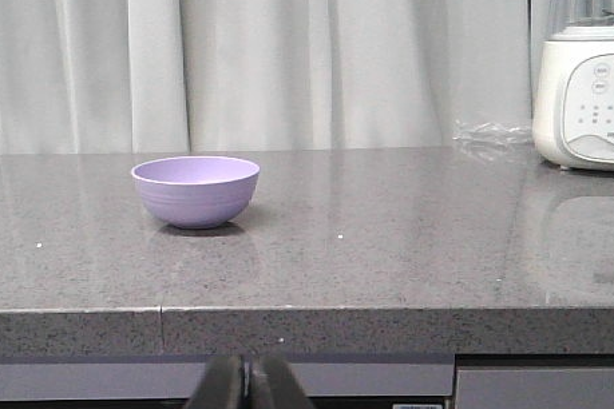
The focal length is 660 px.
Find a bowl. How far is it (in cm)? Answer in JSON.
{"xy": [193, 193], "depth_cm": 63.5}
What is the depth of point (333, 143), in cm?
110.3
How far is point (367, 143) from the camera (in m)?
1.102
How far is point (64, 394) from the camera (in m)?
0.544
